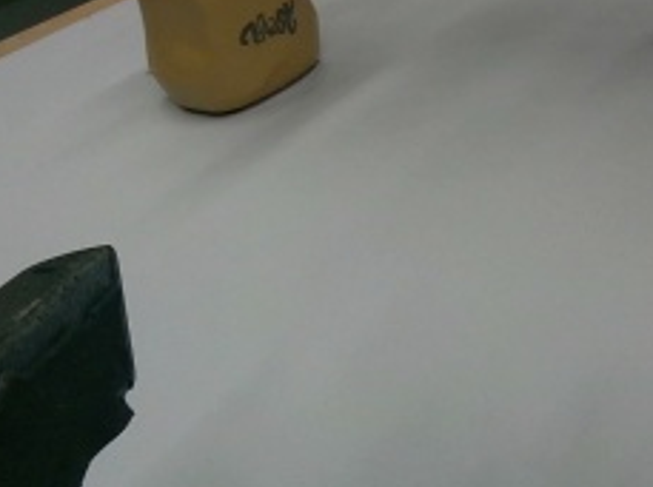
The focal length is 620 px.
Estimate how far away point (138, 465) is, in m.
0.161
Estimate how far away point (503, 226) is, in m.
0.210
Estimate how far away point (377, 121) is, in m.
0.271
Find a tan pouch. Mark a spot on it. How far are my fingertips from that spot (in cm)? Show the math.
Where the fingertips would meet: pixel (389, 275), depth ≈ 10.8 cm
Tan pouch: pixel (229, 12), depth ≈ 26.1 cm
Ahead = object depth - fingertip depth = 26.1 - 10.8 = 15.3 cm
Right of the fingertips ≈ -6.1 cm
Down from the fingertips ≈ -11.8 cm
Distance = √(ahead² + right² + down²) = √(15.3² + (-6.1)² + (-11.8)²) = 20.3 cm
